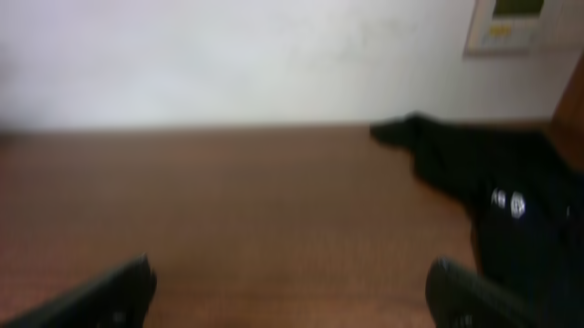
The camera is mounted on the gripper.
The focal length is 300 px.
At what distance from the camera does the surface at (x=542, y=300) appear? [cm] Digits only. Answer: 23.9
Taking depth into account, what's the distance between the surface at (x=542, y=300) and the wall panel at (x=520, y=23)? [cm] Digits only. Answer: 49.6
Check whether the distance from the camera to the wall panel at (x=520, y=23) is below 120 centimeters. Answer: Yep
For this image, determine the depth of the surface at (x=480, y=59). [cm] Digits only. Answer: 55.6
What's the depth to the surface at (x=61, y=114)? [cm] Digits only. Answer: 61.4
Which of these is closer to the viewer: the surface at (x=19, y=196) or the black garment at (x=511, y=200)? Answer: black garment at (x=511, y=200)
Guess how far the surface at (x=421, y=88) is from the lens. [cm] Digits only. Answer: 58.5
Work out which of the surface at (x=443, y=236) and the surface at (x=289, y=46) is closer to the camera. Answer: surface at (x=443, y=236)
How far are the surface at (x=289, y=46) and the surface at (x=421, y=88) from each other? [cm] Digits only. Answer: 27.2
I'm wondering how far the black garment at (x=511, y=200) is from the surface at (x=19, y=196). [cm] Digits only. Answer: 65.6
